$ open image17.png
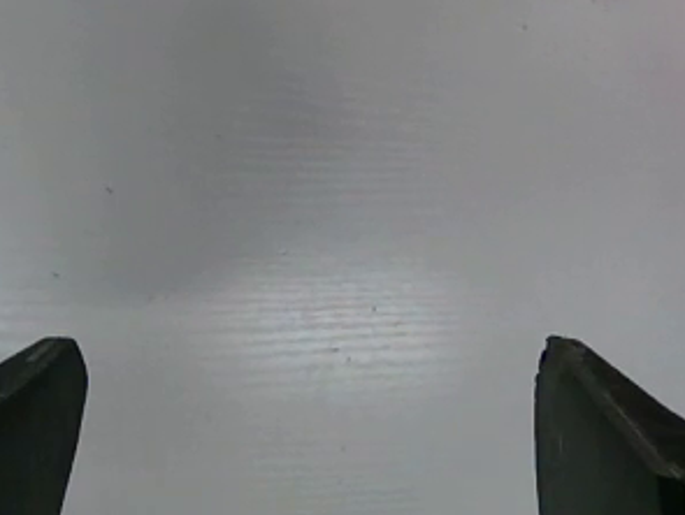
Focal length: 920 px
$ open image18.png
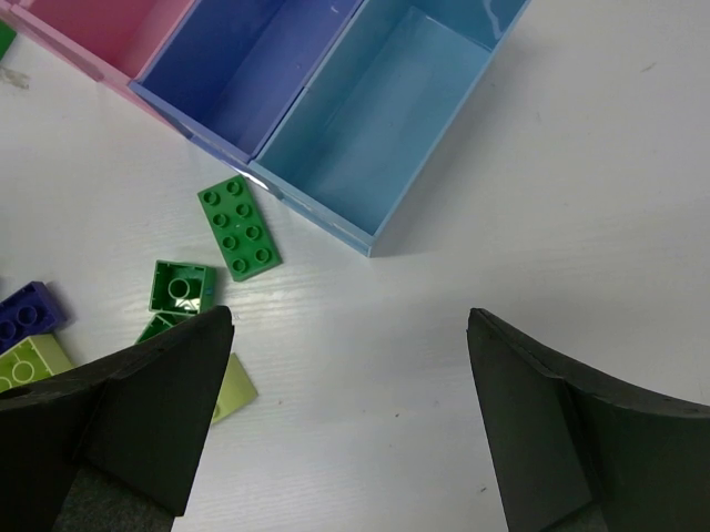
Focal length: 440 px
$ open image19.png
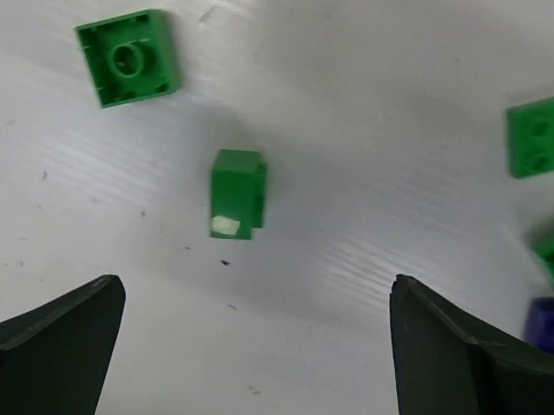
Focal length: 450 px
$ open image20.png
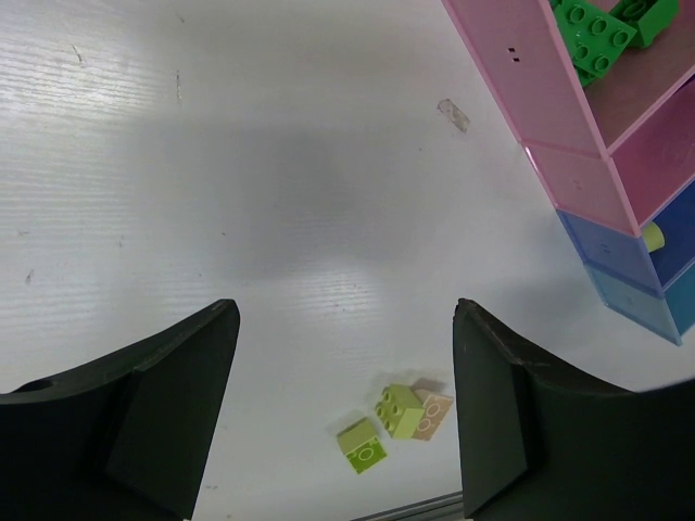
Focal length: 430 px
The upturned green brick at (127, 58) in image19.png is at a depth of 7 inches.
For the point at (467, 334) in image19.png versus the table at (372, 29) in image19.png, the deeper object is the table at (372, 29) in image19.png.
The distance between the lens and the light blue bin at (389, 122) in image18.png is 12 inches.
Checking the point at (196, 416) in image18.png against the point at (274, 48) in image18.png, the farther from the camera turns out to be the point at (274, 48) in image18.png.
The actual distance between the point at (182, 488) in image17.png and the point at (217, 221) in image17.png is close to 4 inches.
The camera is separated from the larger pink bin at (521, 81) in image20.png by 10 inches.
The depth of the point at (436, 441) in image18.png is 11 inches.
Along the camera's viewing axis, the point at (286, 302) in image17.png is 12 inches out.
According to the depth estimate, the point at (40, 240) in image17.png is 10 inches from the camera.
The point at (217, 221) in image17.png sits 11 inches from the camera.
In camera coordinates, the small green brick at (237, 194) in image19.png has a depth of 8 inches.
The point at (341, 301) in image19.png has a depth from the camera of 10 inches.
